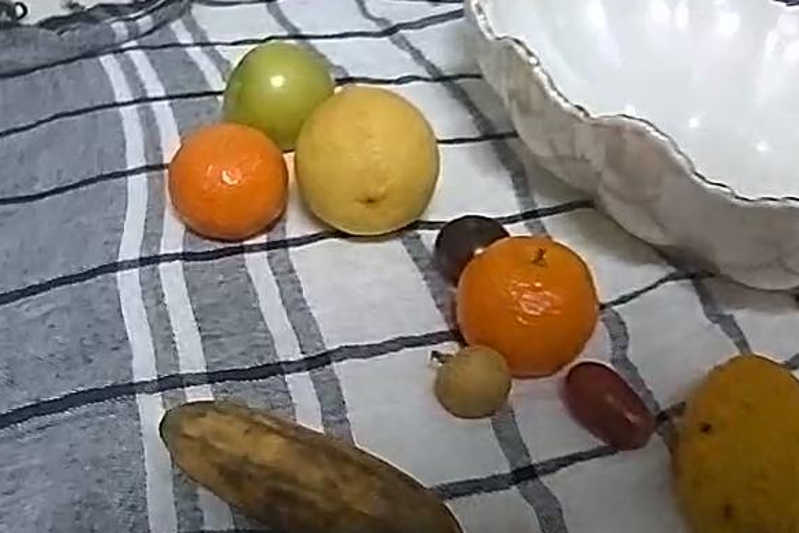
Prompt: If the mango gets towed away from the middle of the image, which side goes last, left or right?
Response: left

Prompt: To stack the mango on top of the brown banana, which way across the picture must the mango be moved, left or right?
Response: left

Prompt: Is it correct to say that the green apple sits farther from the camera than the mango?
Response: yes

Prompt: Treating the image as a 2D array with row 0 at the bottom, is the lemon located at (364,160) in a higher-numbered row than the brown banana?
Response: yes

